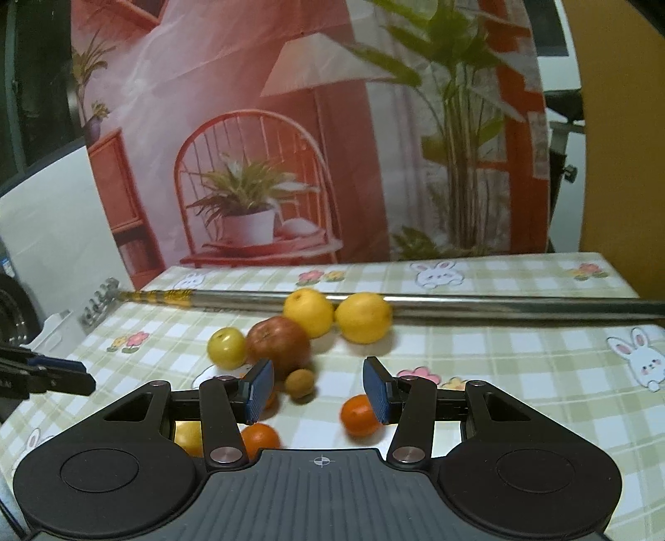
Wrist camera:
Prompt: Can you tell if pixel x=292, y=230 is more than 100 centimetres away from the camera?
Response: no

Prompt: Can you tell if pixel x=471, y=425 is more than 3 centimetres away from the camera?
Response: yes

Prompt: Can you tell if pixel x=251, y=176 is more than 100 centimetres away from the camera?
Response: no

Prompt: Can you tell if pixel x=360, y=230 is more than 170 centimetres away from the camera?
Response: no

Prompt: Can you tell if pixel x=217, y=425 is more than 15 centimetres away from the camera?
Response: no

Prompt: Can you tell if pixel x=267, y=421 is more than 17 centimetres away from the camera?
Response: yes

